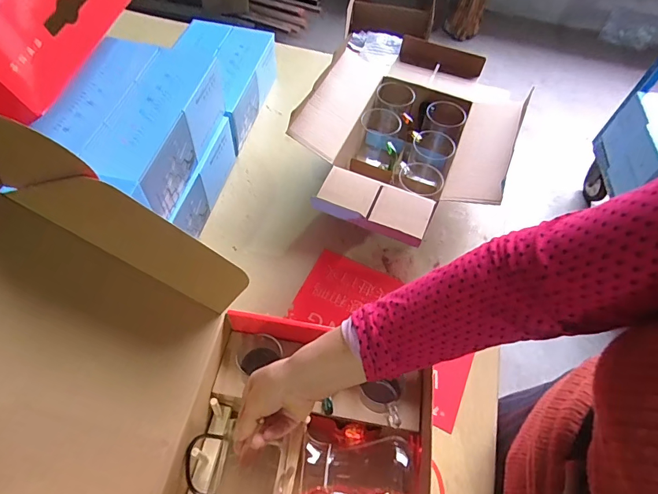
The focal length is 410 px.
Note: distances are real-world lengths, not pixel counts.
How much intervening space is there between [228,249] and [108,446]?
374mm

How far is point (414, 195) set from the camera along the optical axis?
0.687 m

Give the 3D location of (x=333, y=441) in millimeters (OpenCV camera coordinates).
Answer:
(7, 263, 557)

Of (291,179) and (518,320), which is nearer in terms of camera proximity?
(518,320)

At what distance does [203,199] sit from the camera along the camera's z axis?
72.4 centimetres

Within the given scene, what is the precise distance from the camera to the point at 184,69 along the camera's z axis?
67.1 centimetres

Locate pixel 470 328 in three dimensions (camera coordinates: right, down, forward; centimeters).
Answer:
(12.3, 7.1, 35.5)

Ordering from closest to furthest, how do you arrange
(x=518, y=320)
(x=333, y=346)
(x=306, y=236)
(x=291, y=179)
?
(x=518, y=320)
(x=333, y=346)
(x=306, y=236)
(x=291, y=179)

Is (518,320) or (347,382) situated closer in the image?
(518,320)

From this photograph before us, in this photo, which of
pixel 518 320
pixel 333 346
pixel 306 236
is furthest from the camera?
pixel 306 236

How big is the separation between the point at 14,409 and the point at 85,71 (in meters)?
0.510

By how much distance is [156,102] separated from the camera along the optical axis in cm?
61.0

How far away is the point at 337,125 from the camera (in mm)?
762

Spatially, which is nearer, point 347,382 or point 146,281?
point 347,382

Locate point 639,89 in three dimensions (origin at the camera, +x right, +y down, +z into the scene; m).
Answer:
(1.101, -0.559, 1.458)

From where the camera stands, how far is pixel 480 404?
584 mm

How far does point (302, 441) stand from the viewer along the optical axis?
0.517 meters

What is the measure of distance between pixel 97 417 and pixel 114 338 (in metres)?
0.080

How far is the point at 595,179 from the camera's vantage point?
167.1 centimetres

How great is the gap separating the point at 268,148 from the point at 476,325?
0.648m

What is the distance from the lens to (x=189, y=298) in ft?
1.702

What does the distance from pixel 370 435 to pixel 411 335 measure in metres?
0.222

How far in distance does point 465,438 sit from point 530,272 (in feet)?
1.158
